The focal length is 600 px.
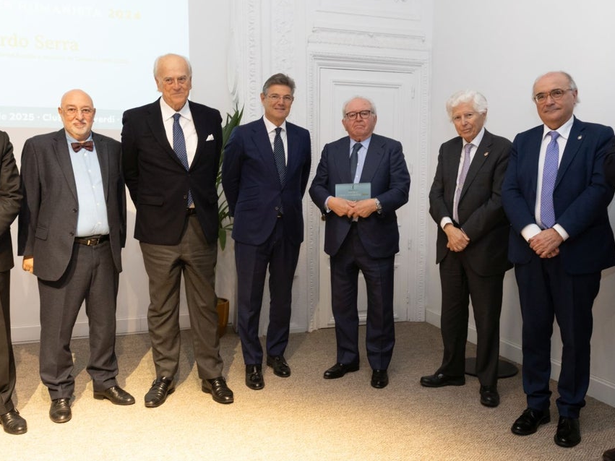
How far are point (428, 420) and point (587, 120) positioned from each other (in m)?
1.99

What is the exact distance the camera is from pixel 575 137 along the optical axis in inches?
112

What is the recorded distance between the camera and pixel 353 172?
143 inches

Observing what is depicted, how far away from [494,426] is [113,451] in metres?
1.89

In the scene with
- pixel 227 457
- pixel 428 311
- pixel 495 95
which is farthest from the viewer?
pixel 428 311

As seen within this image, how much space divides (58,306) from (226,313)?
5.80 feet

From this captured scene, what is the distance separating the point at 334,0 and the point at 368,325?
269 cm

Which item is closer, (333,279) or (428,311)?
(333,279)

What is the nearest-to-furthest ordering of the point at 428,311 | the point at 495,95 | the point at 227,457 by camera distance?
the point at 227,457 < the point at 495,95 < the point at 428,311

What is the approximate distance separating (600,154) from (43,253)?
2.79 m

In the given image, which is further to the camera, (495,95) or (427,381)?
(495,95)

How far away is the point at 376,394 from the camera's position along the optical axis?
352cm

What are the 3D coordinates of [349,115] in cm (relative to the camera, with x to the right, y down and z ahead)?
(25, -68, 356)

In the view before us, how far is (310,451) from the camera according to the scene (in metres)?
2.80

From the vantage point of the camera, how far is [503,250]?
3.32 meters

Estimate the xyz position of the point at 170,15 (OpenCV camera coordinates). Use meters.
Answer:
(-1.08, -1.70, 4.74)

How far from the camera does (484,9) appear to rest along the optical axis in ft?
14.6

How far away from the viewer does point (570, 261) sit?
282cm

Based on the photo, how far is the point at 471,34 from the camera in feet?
15.1

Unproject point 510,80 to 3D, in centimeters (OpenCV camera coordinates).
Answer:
(144, -106, 420)

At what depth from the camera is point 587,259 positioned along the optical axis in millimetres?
2814

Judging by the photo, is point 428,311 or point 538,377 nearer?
point 538,377

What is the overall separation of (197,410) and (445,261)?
5.42ft
